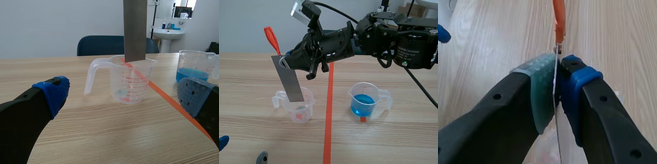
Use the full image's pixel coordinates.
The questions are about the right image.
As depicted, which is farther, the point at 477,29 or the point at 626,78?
the point at 477,29

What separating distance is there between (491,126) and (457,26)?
407 mm

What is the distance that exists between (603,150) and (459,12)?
45.0 cm

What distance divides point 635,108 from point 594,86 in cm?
25.7

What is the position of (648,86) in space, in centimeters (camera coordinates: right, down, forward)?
(13.1, 0.6, 34.5)

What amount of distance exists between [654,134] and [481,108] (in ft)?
0.90

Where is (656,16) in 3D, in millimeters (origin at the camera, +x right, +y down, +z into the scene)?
(167, -100, 400)

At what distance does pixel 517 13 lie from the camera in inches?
17.70

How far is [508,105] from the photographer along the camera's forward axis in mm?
88

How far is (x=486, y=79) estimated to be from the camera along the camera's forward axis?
1.291ft

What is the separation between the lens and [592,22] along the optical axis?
41.5cm

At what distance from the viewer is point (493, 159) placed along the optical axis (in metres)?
0.08

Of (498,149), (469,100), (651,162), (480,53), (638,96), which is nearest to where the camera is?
(651,162)

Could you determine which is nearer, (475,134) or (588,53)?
(475,134)

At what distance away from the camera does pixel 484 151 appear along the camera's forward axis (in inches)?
3.06

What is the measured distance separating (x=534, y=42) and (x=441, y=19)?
4.600 feet

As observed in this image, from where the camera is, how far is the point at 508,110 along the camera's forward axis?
0.09 meters

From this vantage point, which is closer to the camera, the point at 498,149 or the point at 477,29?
the point at 498,149

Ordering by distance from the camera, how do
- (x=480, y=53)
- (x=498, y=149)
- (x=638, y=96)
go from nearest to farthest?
1. (x=498, y=149)
2. (x=638, y=96)
3. (x=480, y=53)

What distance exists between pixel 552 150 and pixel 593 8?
0.23 metres

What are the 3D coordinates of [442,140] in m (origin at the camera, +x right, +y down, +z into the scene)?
(-0.025, 0.014, 0.071)

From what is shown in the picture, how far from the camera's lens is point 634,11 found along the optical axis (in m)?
0.41

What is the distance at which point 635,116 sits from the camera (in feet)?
1.08
